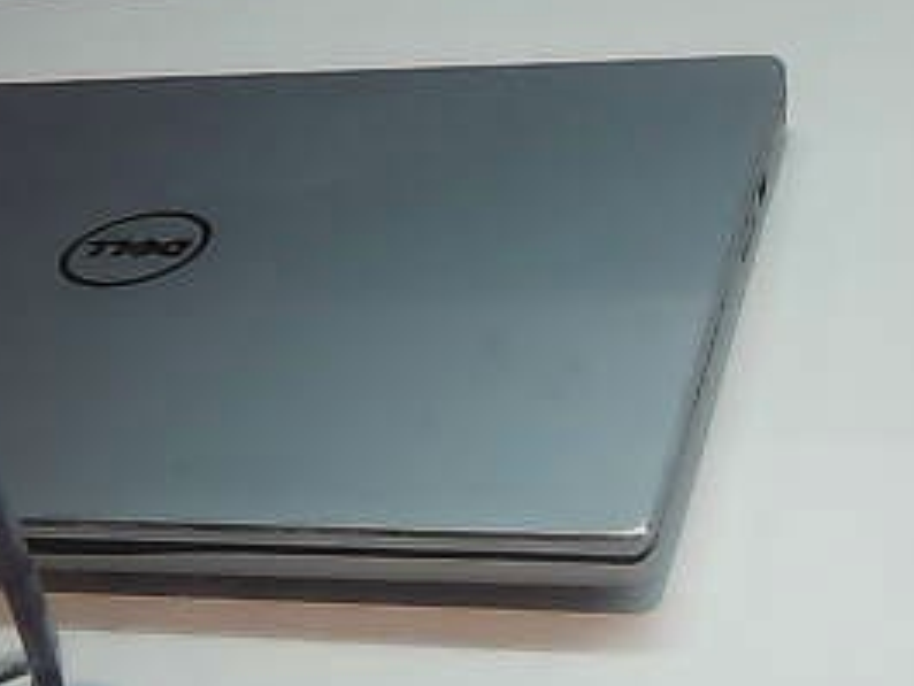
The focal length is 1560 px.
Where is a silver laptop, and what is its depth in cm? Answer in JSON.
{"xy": [319, 329], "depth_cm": 37.7}
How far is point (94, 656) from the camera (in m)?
0.322
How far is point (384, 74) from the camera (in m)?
0.496
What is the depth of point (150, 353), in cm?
37.6
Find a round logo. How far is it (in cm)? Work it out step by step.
Pixel: (136, 249)
Edges: (60, 267), (207, 231)
Size in pixels = sqrt((207 - 60)^2 + (267 - 231)^2) = 151 px
Physical size ≈ 4.0 cm
Depth = focal length * physical size / size in pixels = 1560 * 4.0 / 151 = 41.3 cm
